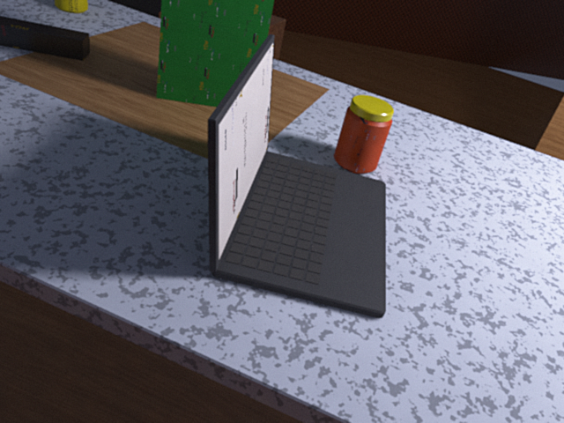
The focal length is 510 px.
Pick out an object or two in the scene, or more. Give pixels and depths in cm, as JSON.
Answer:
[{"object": "box", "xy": [27, 35], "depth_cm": 96.1}, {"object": "jar", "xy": [363, 134], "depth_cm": 80.0}, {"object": "laptop", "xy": [289, 209], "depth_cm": 70.5}]

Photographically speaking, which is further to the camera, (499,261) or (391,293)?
(499,261)

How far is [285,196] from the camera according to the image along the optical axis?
0.728 m

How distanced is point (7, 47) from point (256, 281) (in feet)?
2.382

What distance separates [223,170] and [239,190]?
10.4 cm

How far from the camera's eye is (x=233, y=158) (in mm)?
579

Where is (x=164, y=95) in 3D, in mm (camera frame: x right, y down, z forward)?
(-207, -205, 922)

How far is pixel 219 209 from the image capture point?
548 mm

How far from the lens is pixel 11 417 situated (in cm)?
133.0

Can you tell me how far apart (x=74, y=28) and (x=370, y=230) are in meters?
0.811

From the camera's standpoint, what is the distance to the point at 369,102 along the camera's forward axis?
0.812m

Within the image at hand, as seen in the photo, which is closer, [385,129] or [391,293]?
[391,293]

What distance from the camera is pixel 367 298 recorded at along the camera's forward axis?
1.933 feet

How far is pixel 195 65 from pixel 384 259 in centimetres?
48.5

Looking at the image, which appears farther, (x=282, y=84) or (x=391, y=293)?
(x=282, y=84)

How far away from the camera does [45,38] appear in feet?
3.163

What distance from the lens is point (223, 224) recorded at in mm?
577

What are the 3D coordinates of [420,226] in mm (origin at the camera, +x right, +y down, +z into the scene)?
(208, 22, 756)
